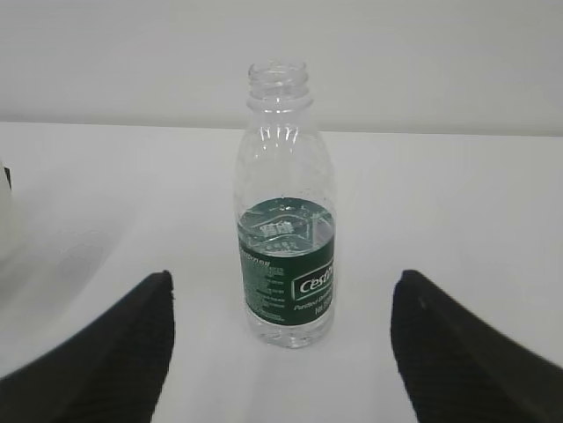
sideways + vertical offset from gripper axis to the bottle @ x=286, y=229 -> right 0.006 m; down 0.047 m
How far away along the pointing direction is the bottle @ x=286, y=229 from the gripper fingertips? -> approximately 0.118 m
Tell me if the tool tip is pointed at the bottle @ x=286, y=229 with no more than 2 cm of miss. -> no
